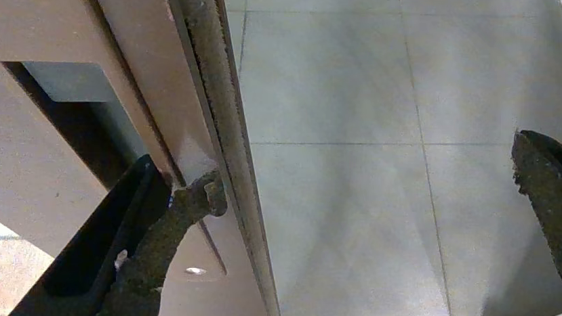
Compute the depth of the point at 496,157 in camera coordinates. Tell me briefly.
The depth of the point at 496,157 is 1.26 m.
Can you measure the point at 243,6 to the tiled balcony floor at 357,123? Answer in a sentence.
As the crow flies, the point at 243,6 to the tiled balcony floor at 357,123 is 0.60 m.
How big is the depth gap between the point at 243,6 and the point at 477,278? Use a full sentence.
The depth of the point at 243,6 minus the depth of the point at 477,278 comes out to 0.45 m.
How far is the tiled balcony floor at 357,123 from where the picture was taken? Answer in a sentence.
Looking through the camera, the tiled balcony floor at 357,123 is about 1.33 m away.
